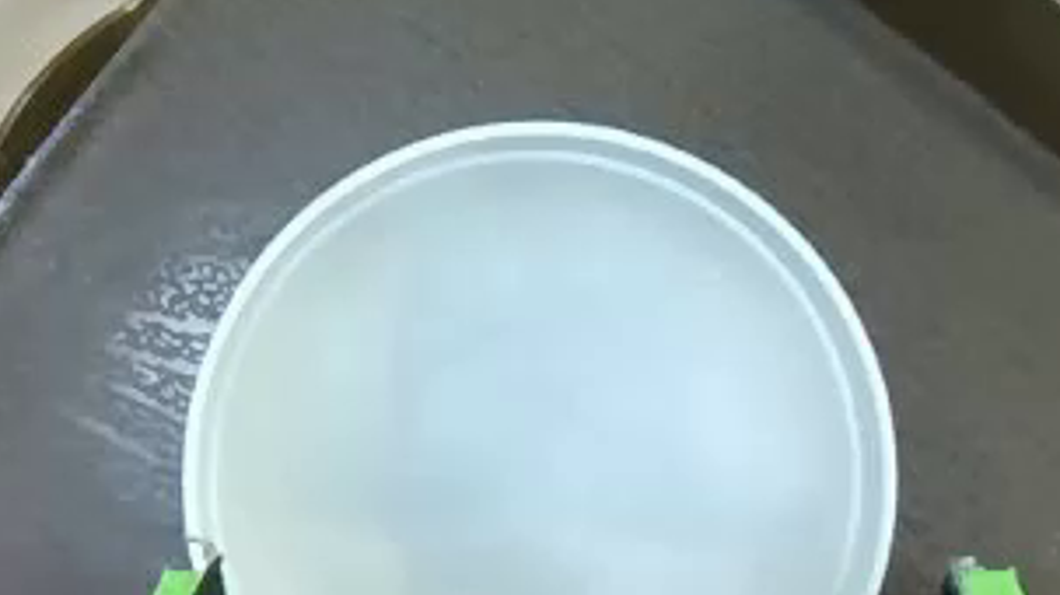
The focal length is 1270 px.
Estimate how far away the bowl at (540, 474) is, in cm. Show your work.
Real size ~ 11.4 cm
Edges: (183, 481), (897, 481)
Apparent size = 897 - 183 = 714 px
Depth = focal length * real size / apparent size = 1270 * 11.4 / 714 = 20.3 cm
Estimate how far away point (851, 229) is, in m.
0.26
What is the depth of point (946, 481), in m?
0.26
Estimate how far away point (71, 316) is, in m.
0.24
